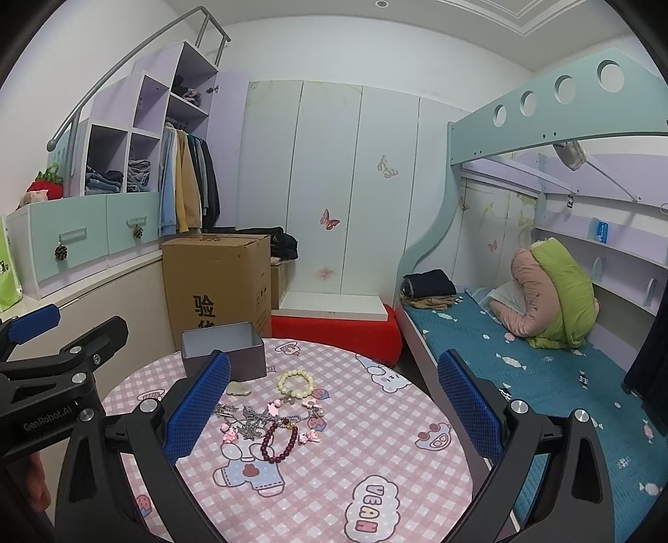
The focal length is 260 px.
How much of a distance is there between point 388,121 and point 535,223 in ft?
4.645

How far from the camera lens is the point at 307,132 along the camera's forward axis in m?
1.461

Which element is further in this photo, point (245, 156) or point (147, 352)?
point (245, 156)

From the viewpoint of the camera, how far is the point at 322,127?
1453 millimetres

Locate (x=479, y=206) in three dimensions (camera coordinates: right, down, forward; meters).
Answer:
(1.036, -0.527, 1.594)

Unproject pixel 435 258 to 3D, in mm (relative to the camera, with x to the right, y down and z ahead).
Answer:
(697, -151, 1704)

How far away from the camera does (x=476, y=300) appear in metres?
1.642

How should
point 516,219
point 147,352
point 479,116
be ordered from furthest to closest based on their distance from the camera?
point 516,219 > point 479,116 > point 147,352

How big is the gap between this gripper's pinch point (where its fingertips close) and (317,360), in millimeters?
385

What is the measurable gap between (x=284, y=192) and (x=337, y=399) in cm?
144.6

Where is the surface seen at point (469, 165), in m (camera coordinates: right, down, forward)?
(0.921, -0.788, 1.473)

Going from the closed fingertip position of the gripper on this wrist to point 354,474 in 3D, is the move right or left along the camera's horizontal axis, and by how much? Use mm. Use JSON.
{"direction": "right", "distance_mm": 22}

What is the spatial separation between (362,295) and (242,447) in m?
1.528

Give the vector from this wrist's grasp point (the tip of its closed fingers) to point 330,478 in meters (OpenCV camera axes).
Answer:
(-0.007, 0.201, 0.114)

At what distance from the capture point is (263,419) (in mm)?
324

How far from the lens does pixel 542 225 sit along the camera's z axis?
1.537 meters

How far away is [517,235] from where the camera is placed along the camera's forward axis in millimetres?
1647

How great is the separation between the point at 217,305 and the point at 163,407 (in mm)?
1055

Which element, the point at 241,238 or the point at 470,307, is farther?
the point at 470,307

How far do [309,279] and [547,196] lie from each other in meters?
2.026

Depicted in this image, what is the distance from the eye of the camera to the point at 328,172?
1.544 meters

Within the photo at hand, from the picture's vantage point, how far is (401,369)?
5.153 ft

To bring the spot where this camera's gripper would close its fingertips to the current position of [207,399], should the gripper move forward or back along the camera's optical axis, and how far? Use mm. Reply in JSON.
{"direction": "back", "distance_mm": 45}

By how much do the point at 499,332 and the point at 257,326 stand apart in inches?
50.11

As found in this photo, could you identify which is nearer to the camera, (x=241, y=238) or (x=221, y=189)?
(x=241, y=238)

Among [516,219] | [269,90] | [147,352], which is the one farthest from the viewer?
[516,219]

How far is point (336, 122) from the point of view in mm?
1444
